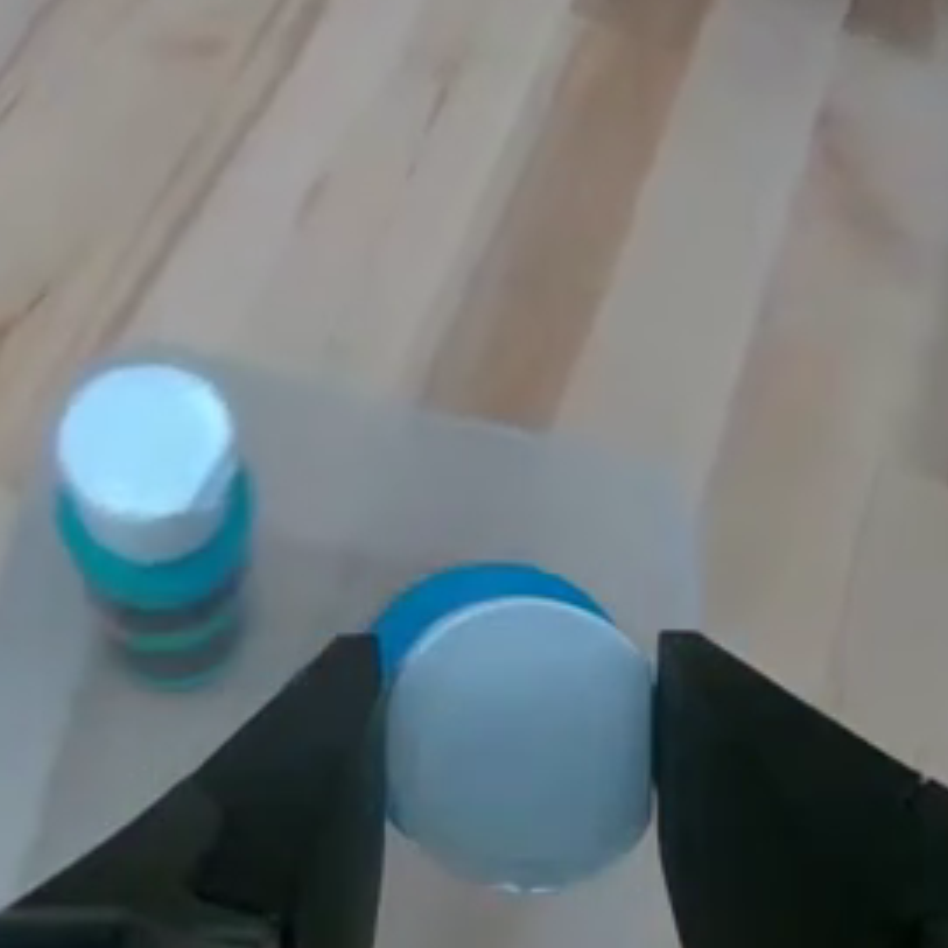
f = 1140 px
The white cap located at (x=145, y=435) is how far from the camera?
(A) 8 cm (B) 17 cm

B

1.2 cm of clearance, enough for the white cap located at (x=145, y=435)?
(A) No (B) Yes

A

